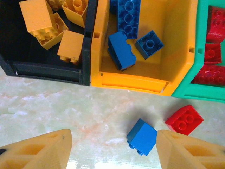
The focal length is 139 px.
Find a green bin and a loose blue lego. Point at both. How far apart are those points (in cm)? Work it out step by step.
Green bin: pixel (196, 91), depth ≈ 19.9 cm
Loose blue lego: pixel (142, 136), depth ≈ 20.1 cm
Difference across the image ≈ 10.2 cm
Depth difference = 20.1 − 19.9 = 0.2 cm
Straight-line distance = √(difference across the image² + depth difference²) = √(10.2² + 0.2²) = 10.2 cm
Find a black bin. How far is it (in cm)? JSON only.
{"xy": [45, 68], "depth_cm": 18.6}
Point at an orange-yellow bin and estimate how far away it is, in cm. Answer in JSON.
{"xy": [130, 84], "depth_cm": 19.7}
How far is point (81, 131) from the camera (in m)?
0.227
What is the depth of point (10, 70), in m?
0.186
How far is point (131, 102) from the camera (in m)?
0.234
